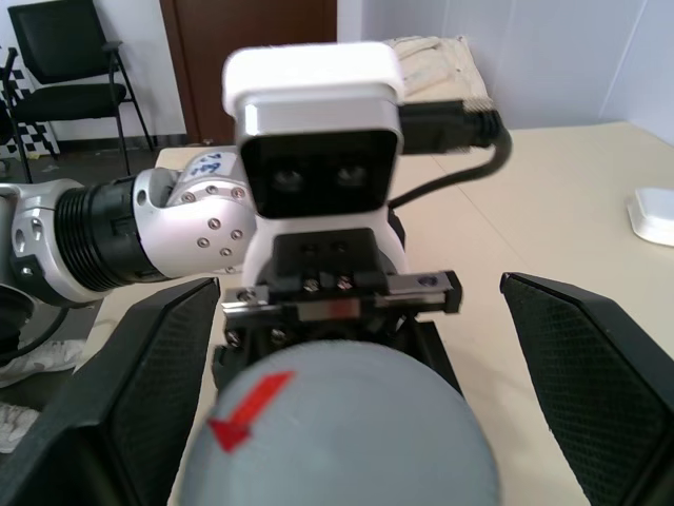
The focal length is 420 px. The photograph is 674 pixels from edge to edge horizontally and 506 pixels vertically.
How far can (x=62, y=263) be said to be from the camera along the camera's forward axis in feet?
0.661

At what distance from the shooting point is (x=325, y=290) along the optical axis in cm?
12.3

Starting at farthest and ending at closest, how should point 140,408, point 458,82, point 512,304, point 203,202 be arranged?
point 458,82 → point 203,202 → point 512,304 → point 140,408

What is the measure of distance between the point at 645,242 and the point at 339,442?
52.8 cm

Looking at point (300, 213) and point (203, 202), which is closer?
point (300, 213)

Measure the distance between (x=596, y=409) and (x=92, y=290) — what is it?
0.227 metres

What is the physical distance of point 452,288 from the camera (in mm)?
130

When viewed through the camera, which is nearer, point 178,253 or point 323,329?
point 323,329

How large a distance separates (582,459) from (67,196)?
0.234m

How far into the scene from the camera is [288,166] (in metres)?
0.107

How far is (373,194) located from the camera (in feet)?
0.405

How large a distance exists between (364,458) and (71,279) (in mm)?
196

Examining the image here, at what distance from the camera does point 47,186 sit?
20.8cm

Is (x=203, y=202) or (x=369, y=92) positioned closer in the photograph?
(x=369, y=92)

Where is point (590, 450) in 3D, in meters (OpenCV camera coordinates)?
(0.043, 0.033, 0.068)

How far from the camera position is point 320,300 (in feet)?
0.402

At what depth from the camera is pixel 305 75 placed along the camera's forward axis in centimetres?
10.3

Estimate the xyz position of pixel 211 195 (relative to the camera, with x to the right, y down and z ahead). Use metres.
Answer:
(-0.058, -0.027, 0.197)

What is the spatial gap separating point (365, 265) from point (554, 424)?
0.065 metres

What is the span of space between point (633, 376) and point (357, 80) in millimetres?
84

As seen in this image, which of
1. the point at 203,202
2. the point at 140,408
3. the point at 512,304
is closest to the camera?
the point at 140,408

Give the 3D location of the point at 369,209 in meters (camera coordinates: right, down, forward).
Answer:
(0.011, -0.013, 0.130)

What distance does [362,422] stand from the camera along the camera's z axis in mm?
71
